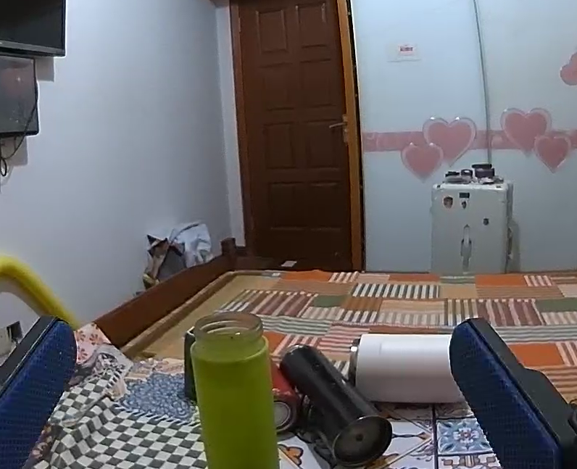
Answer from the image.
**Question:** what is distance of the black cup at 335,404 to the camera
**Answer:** approx. 0.43 metres

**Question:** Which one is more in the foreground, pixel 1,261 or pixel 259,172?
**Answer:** pixel 1,261

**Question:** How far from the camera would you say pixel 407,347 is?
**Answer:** approx. 0.50 metres

